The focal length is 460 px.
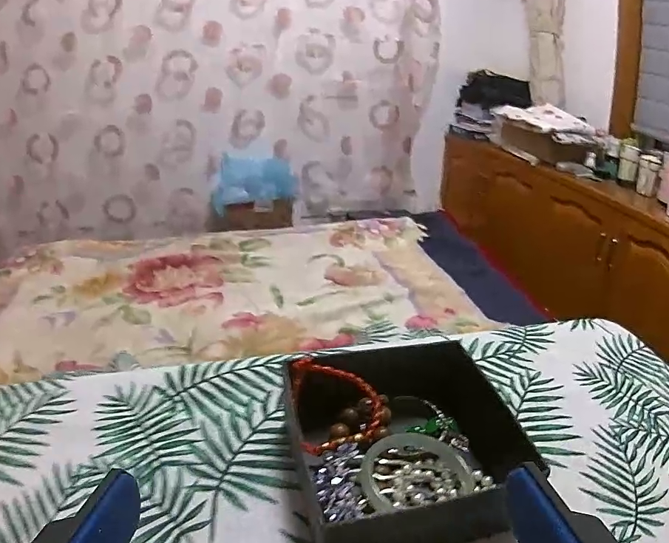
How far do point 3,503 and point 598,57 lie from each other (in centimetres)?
234.5

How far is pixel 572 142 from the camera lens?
1555mm

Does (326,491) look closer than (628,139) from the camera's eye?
Yes

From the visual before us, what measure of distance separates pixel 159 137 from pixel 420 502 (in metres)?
1.981

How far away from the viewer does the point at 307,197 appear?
219.4 cm

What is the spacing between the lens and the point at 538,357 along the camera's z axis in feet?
1.294

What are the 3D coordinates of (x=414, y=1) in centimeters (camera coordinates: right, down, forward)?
(38.6, -133.0, 191.5)

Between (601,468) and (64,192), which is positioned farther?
(64,192)

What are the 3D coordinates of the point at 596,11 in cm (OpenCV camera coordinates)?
(119.3, -126.2, 160.2)

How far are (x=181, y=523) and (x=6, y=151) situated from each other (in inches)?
83.08

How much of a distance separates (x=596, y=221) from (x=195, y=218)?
1704 mm

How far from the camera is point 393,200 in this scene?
7.517 feet

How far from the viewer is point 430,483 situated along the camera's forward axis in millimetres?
259

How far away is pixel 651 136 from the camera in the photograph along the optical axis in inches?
60.79

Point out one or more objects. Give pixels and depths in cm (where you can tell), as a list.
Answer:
- wooden cabinet (619, 245): 130.1 cm
- floral blanket (206, 290): 109.3 cm
- red cord bracelet (335, 375)
- black open box (401, 531): 19.5 cm
- pale green bangle (416, 468)

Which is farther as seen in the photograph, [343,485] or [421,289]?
[421,289]

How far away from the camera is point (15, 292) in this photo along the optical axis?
0.981 meters

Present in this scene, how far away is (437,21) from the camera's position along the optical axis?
198.8 centimetres
